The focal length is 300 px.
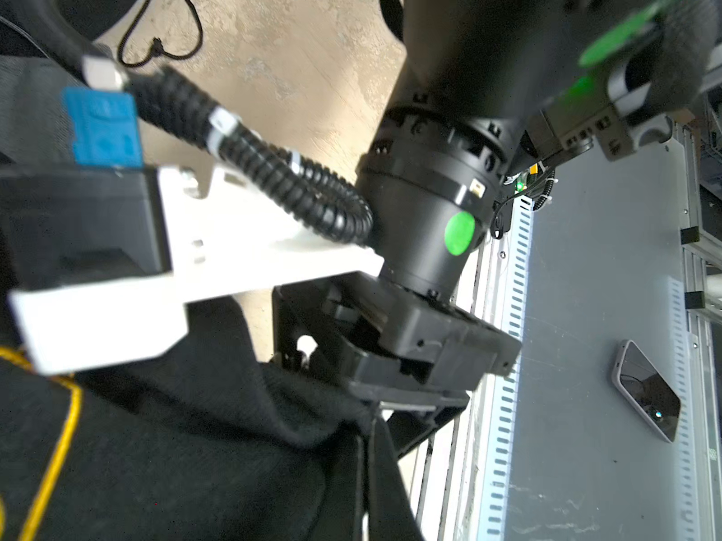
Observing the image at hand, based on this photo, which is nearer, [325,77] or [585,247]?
[325,77]

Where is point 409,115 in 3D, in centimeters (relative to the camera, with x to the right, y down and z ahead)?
(1.8, -5.5, 11.3)

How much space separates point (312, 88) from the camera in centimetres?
34.9

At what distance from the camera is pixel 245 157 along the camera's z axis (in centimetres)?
7.6

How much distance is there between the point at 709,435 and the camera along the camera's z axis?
1.605ft

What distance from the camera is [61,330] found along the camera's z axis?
2.46 inches

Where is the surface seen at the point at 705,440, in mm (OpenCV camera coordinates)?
(561, 259, 483)

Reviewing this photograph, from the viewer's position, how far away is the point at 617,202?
51.0cm

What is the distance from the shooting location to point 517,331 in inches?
15.32

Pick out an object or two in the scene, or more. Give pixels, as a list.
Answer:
- black pouch (186, 446)

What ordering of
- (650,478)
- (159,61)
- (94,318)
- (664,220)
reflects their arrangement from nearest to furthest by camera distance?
(94,318)
(159,61)
(650,478)
(664,220)

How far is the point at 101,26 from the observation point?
10.35 inches

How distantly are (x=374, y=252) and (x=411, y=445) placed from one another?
0.081m

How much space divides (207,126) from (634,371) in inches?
23.75

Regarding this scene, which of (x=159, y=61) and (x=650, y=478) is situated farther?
(x=650, y=478)

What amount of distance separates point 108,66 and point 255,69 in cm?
31.2

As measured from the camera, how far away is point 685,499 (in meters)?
0.444
